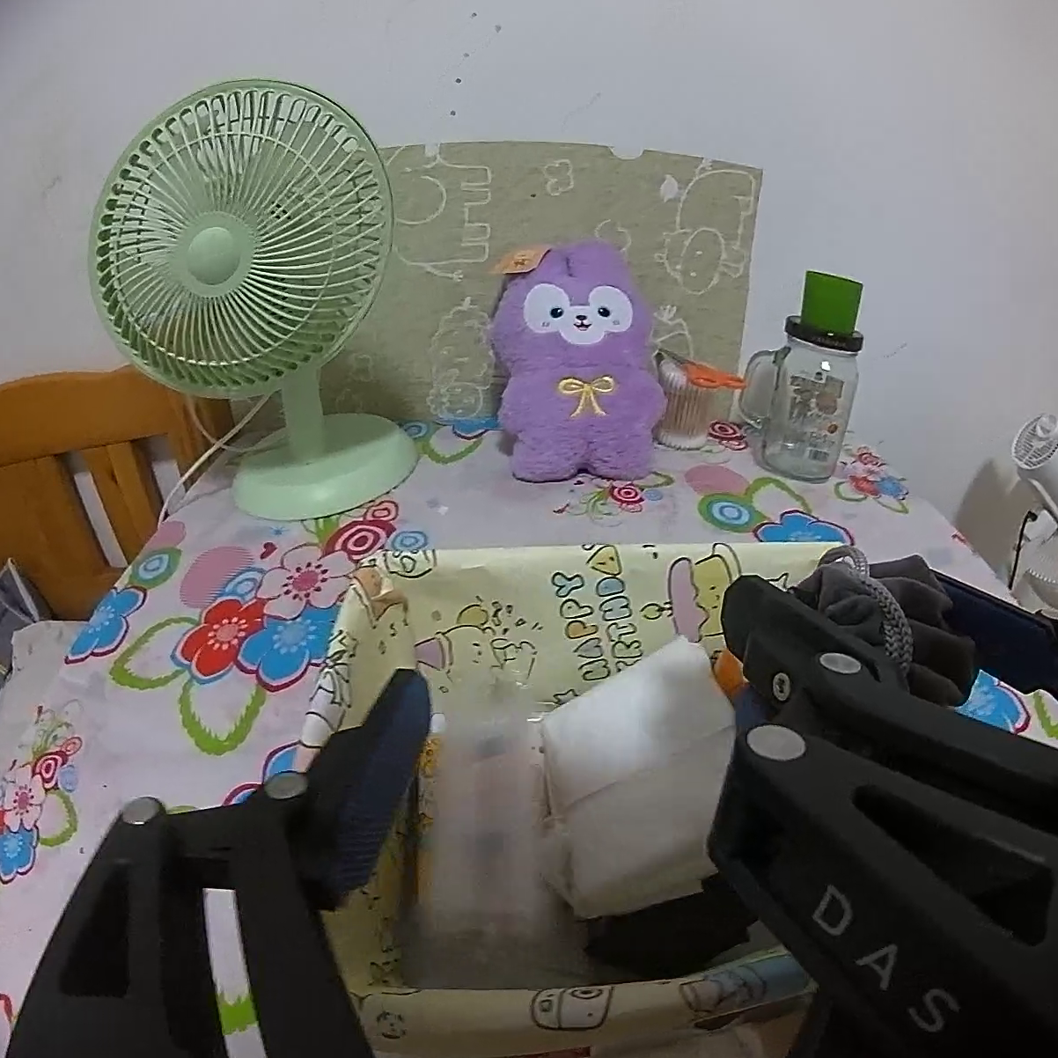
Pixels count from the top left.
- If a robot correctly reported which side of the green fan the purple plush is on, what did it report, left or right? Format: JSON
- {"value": "right"}
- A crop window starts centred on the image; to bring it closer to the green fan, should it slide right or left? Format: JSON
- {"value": "left"}
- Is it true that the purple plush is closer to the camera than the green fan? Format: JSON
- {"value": "no"}
